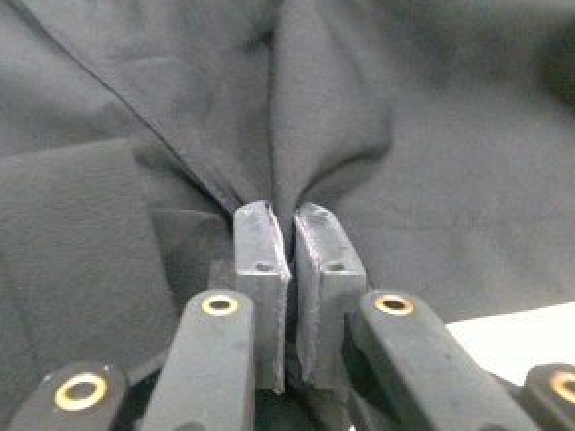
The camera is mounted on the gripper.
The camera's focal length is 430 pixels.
- Camera-to-pixel (289, 396) range?
- ~0.089m
- What is the distance between pixel (95, 287) and pixel (289, 396), measured point to point?
- ~0.046m
- Can you estimate how far pixel (178, 382) is from pixel (123, 222)?
- ~0.048m
